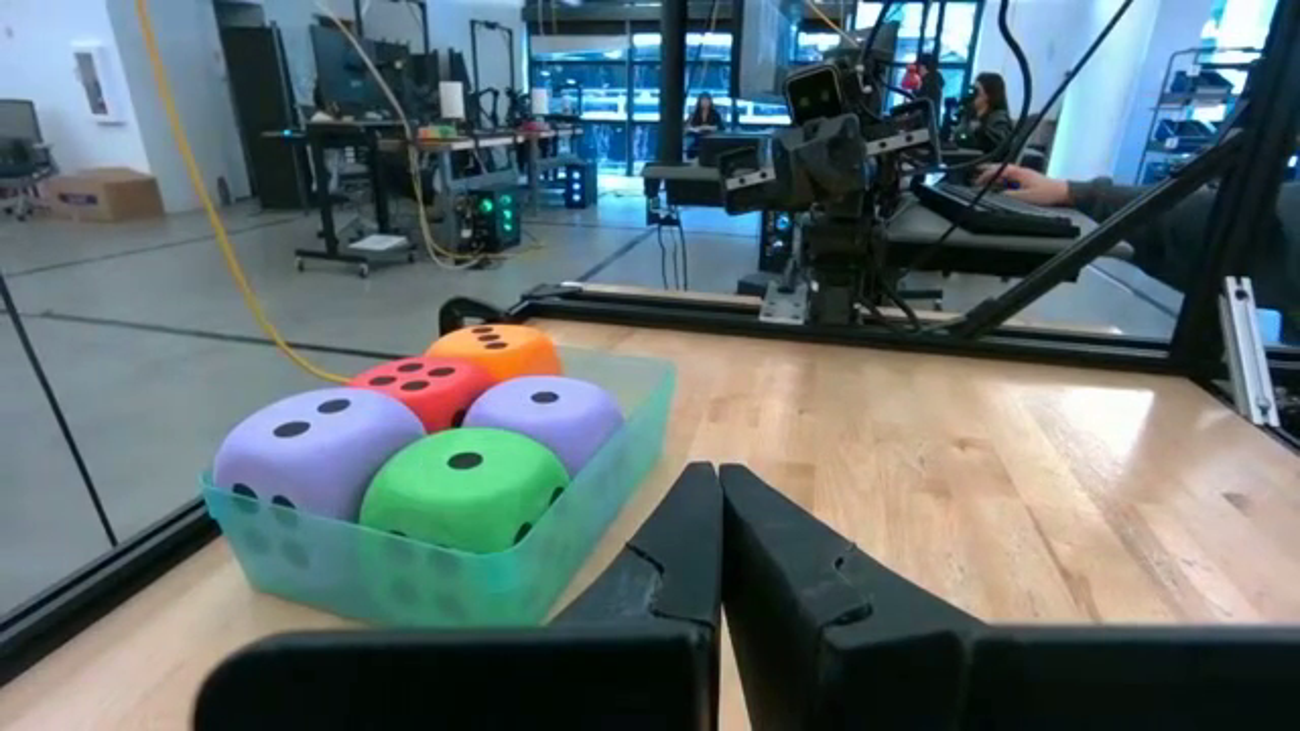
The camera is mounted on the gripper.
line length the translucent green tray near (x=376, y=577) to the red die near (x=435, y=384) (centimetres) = 12.8
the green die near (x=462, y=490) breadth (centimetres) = 7.9
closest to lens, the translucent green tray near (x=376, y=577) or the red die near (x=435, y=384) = translucent green tray
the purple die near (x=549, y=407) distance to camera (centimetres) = 37.6
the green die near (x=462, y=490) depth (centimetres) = 29.7
